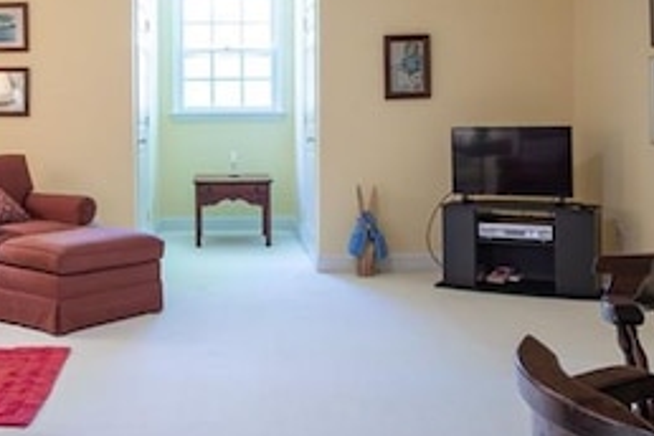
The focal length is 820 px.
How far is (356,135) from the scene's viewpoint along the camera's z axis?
6.01 meters

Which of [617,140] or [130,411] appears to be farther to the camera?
[617,140]

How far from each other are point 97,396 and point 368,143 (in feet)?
10.6

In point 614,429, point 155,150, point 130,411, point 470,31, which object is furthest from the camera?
point 155,150

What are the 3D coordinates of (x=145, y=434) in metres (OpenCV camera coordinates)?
(-0.65, 0.76, 2.96)

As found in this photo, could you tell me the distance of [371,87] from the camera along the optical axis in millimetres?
5976

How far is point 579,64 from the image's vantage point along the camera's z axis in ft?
19.8

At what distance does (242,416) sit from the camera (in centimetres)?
317

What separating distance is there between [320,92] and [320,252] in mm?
1152

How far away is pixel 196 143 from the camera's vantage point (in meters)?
7.66

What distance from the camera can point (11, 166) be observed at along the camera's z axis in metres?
5.15

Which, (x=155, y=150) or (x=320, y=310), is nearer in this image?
(x=320, y=310)

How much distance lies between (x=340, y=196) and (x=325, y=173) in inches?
7.7

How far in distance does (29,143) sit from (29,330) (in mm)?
1856

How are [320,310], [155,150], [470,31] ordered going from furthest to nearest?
[155,150], [470,31], [320,310]

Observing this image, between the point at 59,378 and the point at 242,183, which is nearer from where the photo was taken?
the point at 59,378

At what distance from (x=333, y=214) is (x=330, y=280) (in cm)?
54

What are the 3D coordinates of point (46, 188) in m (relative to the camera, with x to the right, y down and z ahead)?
(-1.99, -0.20, 5.66)

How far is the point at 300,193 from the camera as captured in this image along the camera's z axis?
7433mm

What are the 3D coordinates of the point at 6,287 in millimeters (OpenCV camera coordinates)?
(-1756, 384, 4385)

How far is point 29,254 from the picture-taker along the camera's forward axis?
14.0ft

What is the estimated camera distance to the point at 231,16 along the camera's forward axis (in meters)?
7.60

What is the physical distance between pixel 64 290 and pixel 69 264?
0.43 feet
